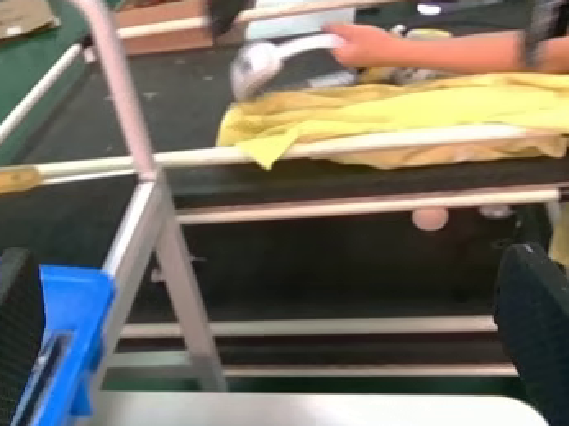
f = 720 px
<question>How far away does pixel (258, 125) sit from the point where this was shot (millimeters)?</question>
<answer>1185 mm</answer>
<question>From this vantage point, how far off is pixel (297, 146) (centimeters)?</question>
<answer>111.1 cm</answer>
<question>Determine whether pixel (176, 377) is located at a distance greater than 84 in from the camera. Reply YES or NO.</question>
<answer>NO</answer>
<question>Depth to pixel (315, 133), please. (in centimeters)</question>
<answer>111.4 cm</answer>
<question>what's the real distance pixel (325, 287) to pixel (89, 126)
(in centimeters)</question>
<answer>58.4 cm</answer>
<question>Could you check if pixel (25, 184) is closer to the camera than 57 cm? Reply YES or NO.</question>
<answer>NO</answer>
